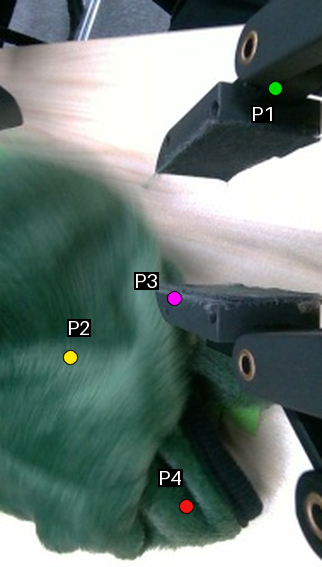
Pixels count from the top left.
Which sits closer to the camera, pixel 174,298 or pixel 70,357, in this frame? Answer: pixel 174,298
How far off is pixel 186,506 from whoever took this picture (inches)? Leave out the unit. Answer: 5
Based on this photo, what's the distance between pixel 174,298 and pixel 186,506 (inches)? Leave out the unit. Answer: 3
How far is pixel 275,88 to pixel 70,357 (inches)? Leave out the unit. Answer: 4
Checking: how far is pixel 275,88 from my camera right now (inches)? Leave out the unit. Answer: 3
